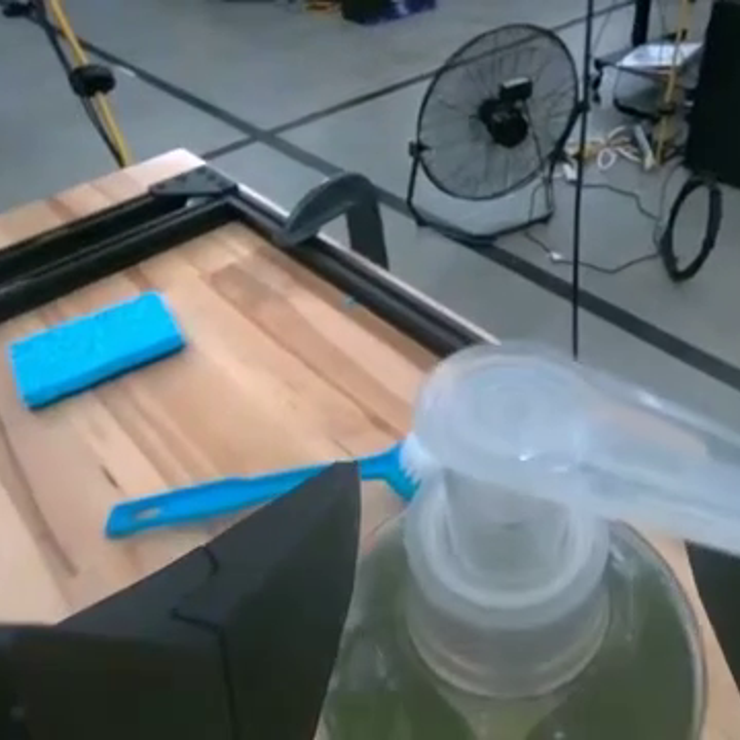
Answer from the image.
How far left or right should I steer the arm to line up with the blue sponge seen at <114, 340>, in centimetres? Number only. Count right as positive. -25
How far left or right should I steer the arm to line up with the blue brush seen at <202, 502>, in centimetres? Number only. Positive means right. -15
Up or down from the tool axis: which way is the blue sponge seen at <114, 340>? down
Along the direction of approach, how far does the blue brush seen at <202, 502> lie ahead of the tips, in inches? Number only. 8
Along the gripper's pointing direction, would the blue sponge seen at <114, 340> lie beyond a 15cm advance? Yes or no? Yes.
